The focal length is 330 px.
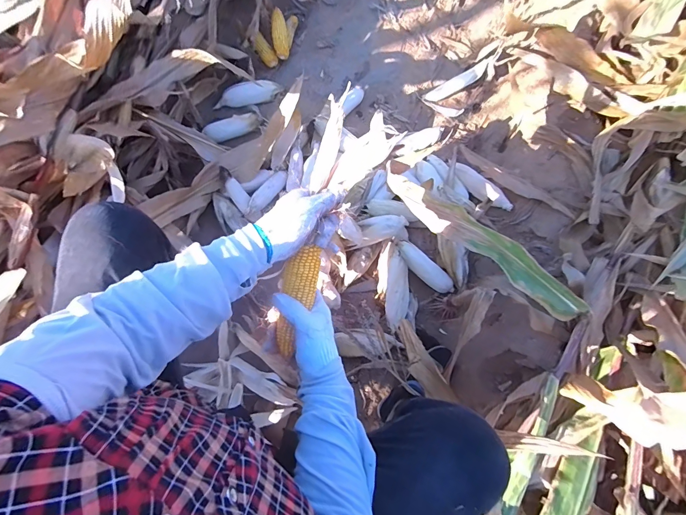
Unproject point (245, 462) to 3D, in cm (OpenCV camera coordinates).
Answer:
(-9.1, 19.1, 30.9)

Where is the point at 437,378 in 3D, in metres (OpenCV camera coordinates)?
(0.202, 0.258, 0.710)

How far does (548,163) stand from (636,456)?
0.773 meters

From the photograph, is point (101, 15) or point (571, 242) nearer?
point (101, 15)

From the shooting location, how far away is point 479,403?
2.680 feet

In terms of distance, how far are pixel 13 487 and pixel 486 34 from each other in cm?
167.7

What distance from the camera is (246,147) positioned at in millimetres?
1023

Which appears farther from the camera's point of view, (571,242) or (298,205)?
(571,242)

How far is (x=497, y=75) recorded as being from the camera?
1191mm

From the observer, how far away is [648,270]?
881 mm

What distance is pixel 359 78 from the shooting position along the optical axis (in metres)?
1.202

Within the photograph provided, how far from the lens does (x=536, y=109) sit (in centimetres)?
109.2

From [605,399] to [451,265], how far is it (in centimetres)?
44.2

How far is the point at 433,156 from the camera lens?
1.065 meters

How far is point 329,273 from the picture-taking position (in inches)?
36.10

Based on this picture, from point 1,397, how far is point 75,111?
0.831 meters

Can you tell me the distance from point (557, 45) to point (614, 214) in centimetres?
54.0

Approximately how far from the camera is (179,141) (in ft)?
3.199

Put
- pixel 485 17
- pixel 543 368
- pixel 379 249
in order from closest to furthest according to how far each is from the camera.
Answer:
1. pixel 543 368
2. pixel 379 249
3. pixel 485 17

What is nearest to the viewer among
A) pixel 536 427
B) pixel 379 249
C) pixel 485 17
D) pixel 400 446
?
pixel 400 446

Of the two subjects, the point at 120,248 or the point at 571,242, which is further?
the point at 571,242

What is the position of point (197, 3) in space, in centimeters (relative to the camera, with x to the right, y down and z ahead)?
(-44.3, -77.5, 101.4)

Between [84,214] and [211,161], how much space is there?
1.814 ft
